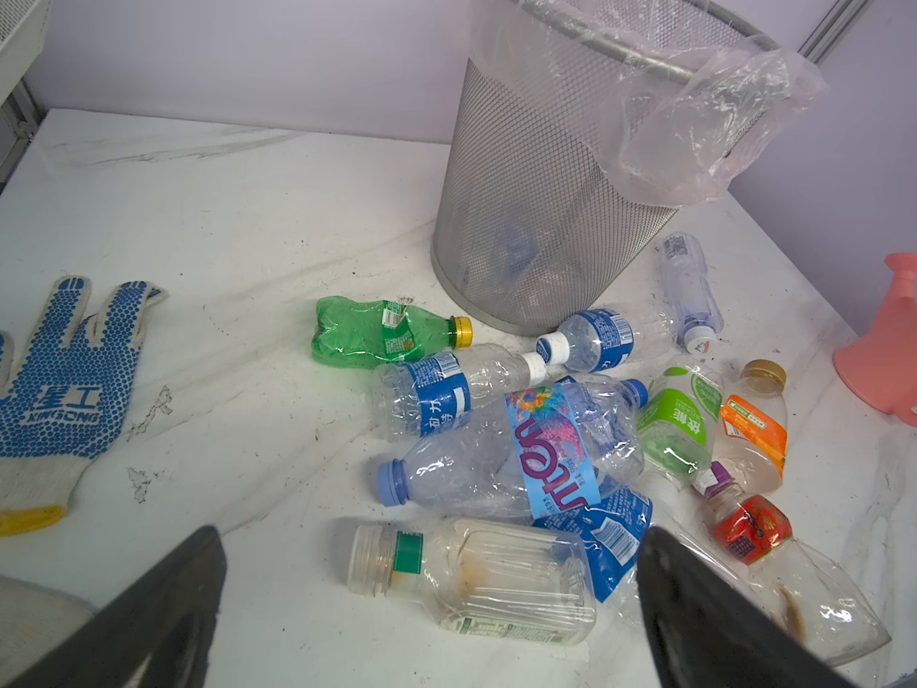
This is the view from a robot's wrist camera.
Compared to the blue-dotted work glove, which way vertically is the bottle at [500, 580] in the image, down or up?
down
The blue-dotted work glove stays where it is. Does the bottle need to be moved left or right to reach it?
left
